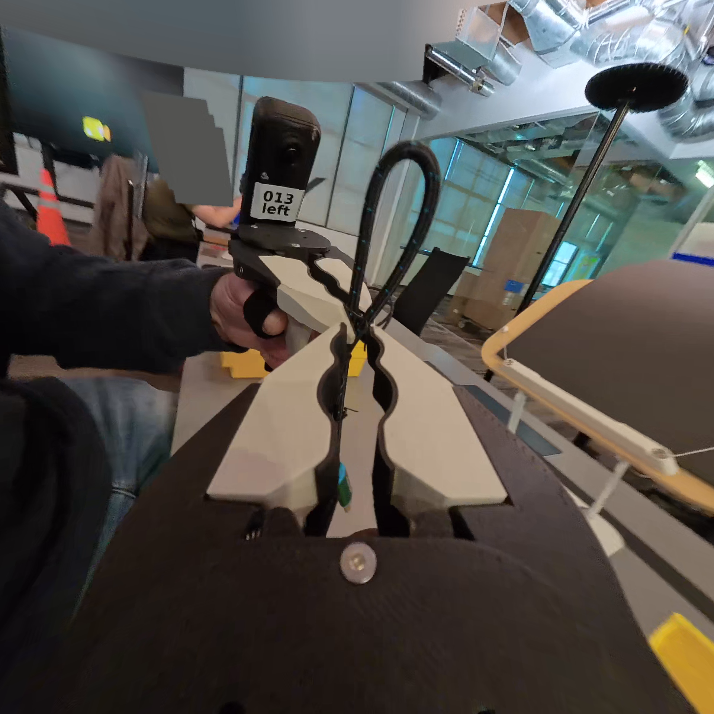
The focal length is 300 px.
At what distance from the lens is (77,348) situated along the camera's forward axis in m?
0.309

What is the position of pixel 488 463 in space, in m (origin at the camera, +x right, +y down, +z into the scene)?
(0.031, 0.025, 0.071)

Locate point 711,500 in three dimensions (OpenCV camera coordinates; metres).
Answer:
(0.333, 0.135, 0.281)

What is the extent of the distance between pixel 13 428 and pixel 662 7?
3.873 m

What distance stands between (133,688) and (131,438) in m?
0.444

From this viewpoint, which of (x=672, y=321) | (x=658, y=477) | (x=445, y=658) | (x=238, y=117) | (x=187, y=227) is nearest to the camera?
(x=445, y=658)

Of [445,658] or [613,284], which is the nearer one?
[445,658]

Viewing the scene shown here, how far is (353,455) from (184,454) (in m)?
0.391

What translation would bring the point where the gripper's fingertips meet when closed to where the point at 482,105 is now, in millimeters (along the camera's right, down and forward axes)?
(1537, -3062, 3506)

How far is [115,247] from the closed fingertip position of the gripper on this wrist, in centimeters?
230.1

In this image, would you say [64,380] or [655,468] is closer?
[655,468]

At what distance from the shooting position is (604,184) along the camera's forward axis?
400.4 cm

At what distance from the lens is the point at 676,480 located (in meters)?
0.300

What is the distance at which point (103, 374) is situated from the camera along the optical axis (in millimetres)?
1338

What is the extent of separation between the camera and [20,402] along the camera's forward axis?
0.848ft

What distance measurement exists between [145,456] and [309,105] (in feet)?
17.852

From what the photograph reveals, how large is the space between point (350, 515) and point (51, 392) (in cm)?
39.4

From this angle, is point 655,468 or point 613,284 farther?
point 613,284

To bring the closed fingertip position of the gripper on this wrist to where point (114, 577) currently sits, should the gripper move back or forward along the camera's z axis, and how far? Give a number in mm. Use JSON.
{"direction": "back", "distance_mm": 102}

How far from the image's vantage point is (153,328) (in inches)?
11.95

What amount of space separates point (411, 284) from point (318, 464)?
1679 mm

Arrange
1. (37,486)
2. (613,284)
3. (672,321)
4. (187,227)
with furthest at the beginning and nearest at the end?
1. (187,227)
2. (613,284)
3. (672,321)
4. (37,486)

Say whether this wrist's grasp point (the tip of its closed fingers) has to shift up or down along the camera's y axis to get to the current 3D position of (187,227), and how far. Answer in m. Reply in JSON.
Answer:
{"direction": "up", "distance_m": 0.868}

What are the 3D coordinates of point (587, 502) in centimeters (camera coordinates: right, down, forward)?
(37.3, 23.7, 48.6)

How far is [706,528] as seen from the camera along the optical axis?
138.5 cm

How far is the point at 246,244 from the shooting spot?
0.217 m

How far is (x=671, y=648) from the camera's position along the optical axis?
225 mm
